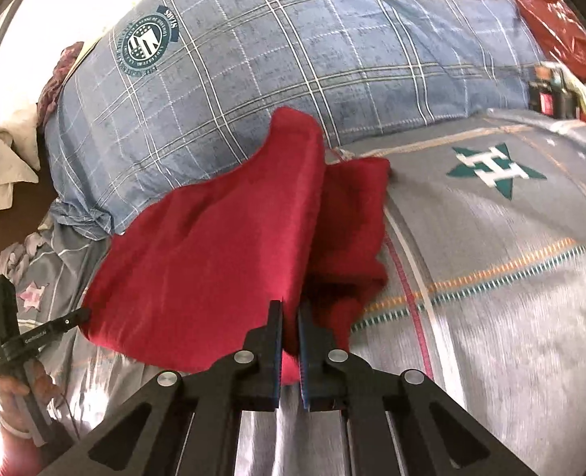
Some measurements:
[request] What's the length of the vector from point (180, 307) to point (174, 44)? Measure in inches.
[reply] Roughly 16.7 in.
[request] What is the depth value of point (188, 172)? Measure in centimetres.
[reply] I'd say 42.1 cm.
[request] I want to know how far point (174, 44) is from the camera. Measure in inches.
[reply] Its depth is about 11.8 in.
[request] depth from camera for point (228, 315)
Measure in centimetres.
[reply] Estimated at 17.9 cm.
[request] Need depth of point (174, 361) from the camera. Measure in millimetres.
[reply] The camera is 175 mm from point (174, 361).
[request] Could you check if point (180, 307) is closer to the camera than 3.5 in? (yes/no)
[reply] no
